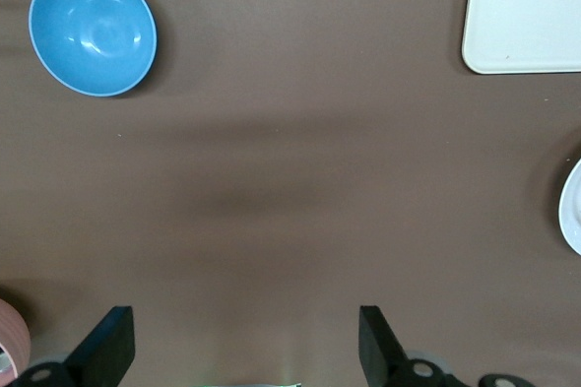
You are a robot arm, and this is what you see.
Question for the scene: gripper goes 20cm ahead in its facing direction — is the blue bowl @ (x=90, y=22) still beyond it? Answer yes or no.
yes
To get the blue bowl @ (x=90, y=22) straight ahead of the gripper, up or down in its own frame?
up
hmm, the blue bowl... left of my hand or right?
left
